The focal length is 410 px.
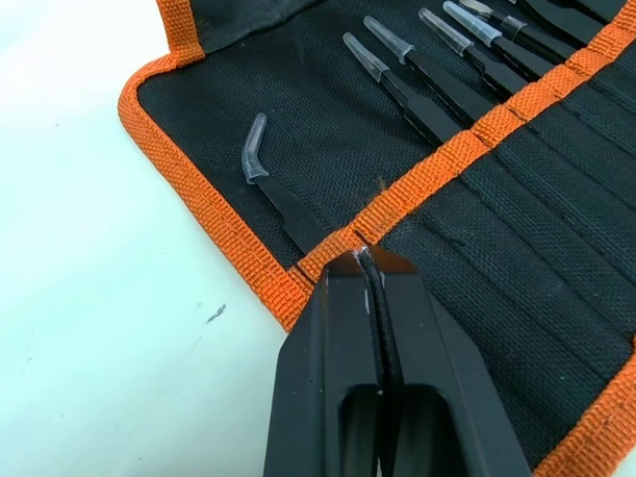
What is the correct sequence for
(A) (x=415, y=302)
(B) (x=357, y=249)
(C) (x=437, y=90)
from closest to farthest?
(A) (x=415, y=302) → (B) (x=357, y=249) → (C) (x=437, y=90)

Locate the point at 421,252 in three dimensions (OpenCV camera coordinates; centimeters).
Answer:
(2.7, 0.4, 10.5)

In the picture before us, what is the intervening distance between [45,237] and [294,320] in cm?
8.3

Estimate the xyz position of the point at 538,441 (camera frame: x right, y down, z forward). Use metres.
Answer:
(0.046, 0.042, 0.084)

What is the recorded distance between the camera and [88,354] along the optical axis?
0.108m

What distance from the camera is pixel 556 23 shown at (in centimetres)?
13.7

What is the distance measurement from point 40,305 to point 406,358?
10.6 cm

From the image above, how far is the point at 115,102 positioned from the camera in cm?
13.9

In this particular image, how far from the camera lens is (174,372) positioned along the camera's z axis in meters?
0.104

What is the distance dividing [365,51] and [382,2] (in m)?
0.026

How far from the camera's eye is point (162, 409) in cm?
10.0

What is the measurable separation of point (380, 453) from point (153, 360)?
0.067 metres

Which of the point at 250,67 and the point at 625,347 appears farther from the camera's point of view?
the point at 250,67

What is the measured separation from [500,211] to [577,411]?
51mm

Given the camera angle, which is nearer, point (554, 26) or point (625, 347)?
point (625, 347)

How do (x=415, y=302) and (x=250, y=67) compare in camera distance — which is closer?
(x=415, y=302)

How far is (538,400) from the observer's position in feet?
0.284

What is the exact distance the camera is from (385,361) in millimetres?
63

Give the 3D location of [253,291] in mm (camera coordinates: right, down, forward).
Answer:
(-17, 14, 108)

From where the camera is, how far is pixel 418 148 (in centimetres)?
12.4

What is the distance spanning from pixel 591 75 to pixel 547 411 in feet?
0.364

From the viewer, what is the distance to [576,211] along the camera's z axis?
107 millimetres

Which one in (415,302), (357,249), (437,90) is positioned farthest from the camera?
(437,90)
